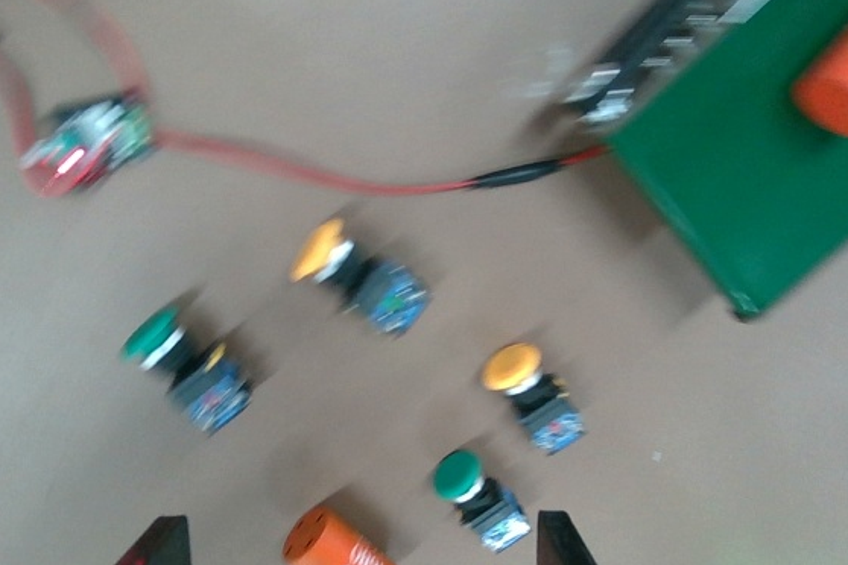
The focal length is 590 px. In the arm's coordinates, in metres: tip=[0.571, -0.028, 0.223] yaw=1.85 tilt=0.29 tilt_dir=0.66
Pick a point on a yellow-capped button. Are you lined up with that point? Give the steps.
Yellow-capped button: at (515, 362)
Where the gripper would land: (348, 287)
Offset right in the image: about 0.109 m
Offset up in the image: about -0.060 m
Image right, in the arm's axes = (cos(yaw), sin(yaw)) = (cos(1.85), sin(1.85)) = (-0.276, 0.961)
Image up, in the arm's axes = (-sin(yaw), cos(yaw)) = (-0.961, -0.276)
Move = offset right * image right + offset up * image up = 0.109 * (-0.276, 0.961) + (-0.060) * (-0.961, -0.276) = (0.028, 0.121) m
New position = tip + move = (0.571, -0.028) + (0.028, 0.121) = (0.599, 0.093) m
Length of the move = sqrt(0.028^2 + 0.121^2) = 0.124 m
Lined up (within 0.02 m)? 0.124 >= 0.02, so no
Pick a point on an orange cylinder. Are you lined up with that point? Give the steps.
Orange cylinder: at (327, 552)
Where the gripper would land: (348, 287)
Offset right in the image: about -0.024 m
Offset up in the image: about -0.187 m
Image right, in the arm's axes = (cos(yaw), sin(yaw)) = (cos(1.85), sin(1.85)) = (-0.276, 0.961)
Image up, in the arm's axes = (-sin(yaw), cos(yaw)) = (-0.961, -0.276)
Move = offset right * image right + offset up * image up = -0.024 * (-0.276, 0.961) + (-0.187) * (-0.961, -0.276) = (0.186, 0.029) m
New position = tip + move = (0.571, -0.028) + (0.186, 0.029) = (0.757, 0.001) m
Length of the move = sqrt(0.186^2 + 0.029^2) = 0.188 m
Lined up (within 0.02 m)? 0.188 >= 0.02, so no
